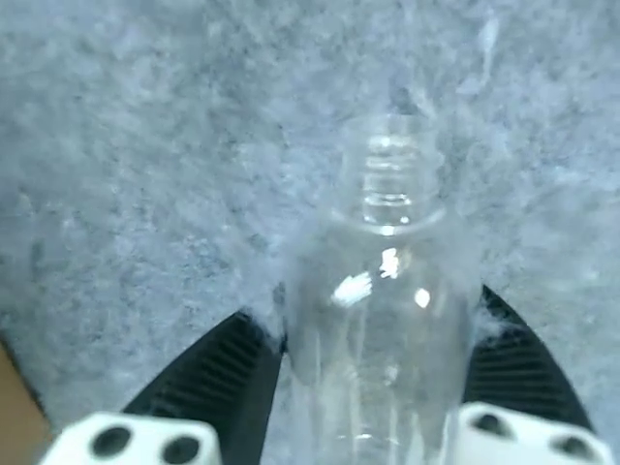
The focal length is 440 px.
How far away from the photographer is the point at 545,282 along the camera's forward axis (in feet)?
0.390

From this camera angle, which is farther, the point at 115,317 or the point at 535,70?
the point at 115,317

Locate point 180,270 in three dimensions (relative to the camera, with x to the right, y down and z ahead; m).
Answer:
(-0.035, 0.010, 0.119)

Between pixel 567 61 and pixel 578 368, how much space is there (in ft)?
0.303

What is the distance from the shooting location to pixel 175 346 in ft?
0.435

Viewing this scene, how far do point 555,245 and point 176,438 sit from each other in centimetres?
9.9

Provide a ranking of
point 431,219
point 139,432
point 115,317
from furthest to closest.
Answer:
point 115,317
point 431,219
point 139,432

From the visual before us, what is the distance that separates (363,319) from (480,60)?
0.065m

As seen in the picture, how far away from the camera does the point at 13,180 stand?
107 mm

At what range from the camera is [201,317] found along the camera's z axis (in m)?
0.127

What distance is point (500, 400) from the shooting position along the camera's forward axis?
0.083 m

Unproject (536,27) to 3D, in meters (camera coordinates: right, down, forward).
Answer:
(0.046, -0.042, 0.089)

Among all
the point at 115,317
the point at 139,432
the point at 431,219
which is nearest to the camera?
the point at 139,432

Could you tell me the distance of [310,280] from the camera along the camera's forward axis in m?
0.112

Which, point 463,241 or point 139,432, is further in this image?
point 463,241

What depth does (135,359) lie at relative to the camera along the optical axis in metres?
0.136

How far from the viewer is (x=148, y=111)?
0.324 ft

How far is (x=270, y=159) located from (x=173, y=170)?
0.077 ft

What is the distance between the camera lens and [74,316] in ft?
0.419

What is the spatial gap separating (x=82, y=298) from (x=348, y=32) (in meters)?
0.100

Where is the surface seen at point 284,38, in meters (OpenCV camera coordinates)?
(-0.005, -0.040, 0.091)
